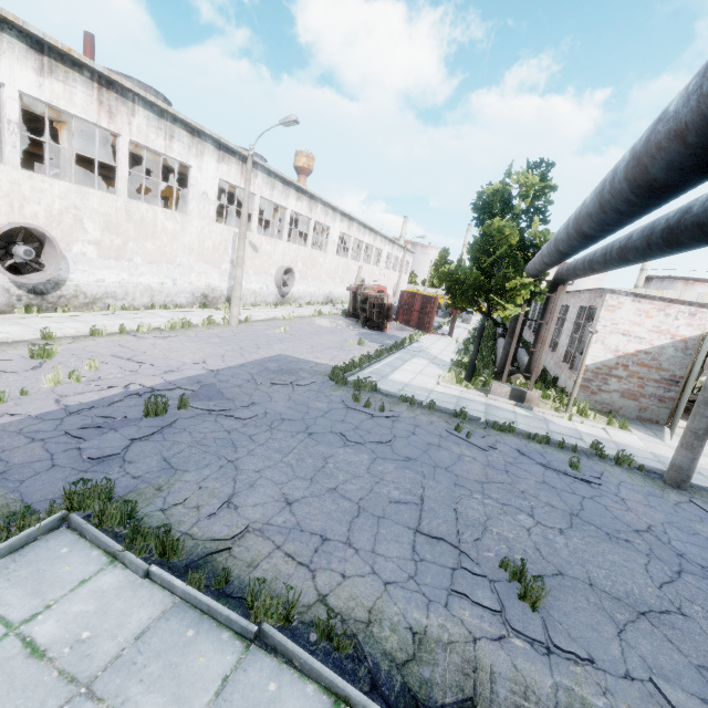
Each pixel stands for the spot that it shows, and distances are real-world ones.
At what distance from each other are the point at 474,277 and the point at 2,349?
1577cm

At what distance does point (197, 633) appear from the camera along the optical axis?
362 centimetres

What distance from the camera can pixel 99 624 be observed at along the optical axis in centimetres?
354

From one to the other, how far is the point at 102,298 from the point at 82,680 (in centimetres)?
1767

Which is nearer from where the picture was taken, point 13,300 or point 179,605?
point 179,605

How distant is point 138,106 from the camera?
16.3m

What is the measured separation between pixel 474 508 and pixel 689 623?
9.99 ft

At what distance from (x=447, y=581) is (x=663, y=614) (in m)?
3.06

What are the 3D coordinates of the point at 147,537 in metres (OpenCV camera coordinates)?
(-2.65, 2.35, 4.55)

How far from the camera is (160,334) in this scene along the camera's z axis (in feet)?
48.4

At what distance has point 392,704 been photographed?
10.8 feet

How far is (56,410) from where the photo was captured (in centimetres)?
738

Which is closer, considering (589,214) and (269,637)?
(269,637)

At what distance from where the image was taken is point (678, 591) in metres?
5.41

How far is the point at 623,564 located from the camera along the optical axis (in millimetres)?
5777

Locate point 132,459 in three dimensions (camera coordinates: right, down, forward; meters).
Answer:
(-3.90, 1.86, 6.23)

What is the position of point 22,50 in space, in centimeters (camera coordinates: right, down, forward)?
(-1155, -1059, 1234)

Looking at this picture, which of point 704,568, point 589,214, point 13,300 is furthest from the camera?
point 13,300

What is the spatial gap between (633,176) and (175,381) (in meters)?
10.4

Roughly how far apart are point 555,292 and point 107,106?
20.0 m

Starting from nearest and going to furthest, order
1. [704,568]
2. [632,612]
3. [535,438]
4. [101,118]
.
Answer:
1. [632,612]
2. [704,568]
3. [535,438]
4. [101,118]

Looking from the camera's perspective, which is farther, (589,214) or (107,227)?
(107,227)

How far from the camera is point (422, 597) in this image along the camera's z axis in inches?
177
